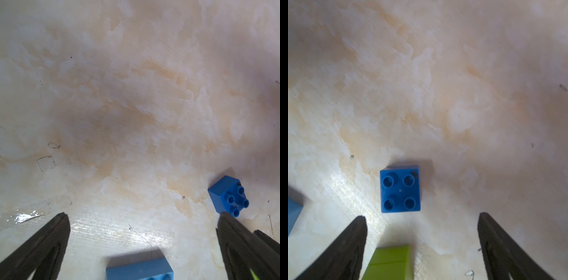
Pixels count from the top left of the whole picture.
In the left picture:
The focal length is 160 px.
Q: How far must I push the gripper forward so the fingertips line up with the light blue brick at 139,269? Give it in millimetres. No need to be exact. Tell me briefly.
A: About 18 mm.
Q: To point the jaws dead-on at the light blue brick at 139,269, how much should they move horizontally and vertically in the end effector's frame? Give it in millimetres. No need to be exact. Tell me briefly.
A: About 1 mm left and 91 mm down.
